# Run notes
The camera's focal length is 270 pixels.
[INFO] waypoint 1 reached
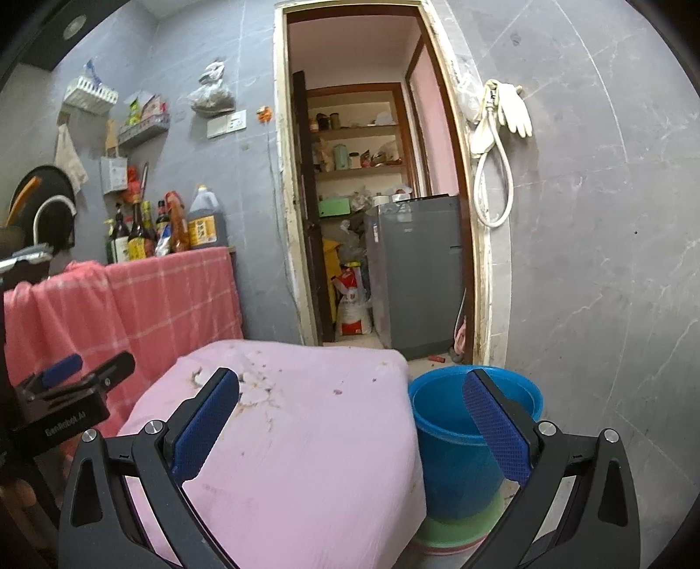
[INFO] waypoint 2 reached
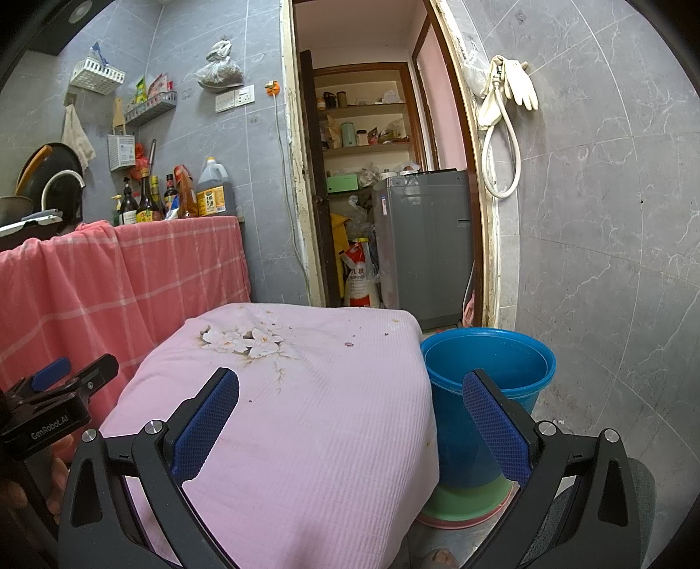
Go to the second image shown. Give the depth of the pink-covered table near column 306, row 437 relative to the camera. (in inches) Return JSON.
{"result_in": 8.8}
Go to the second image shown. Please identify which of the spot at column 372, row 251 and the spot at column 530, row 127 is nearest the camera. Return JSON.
{"result": "spot at column 530, row 127"}
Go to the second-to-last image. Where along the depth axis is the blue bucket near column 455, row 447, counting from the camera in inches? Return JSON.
{"result_in": 13.2}
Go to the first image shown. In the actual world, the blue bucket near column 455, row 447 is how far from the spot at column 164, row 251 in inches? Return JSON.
{"result_in": 38.3}
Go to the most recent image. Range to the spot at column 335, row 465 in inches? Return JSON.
{"result_in": 7.6}
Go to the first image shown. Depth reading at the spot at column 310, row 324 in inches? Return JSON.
{"result_in": 39.2}
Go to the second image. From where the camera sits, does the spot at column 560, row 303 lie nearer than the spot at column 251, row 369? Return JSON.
{"result": false}
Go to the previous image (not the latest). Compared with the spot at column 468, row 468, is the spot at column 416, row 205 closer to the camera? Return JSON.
{"result": false}
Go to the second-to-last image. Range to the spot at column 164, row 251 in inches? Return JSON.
{"result_in": 29.9}
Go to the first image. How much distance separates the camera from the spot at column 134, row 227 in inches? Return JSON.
{"result_in": 28.3}
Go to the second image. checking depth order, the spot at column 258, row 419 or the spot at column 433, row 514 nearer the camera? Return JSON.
{"result": "spot at column 258, row 419"}
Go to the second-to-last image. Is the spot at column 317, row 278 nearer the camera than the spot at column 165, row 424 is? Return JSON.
{"result": false}
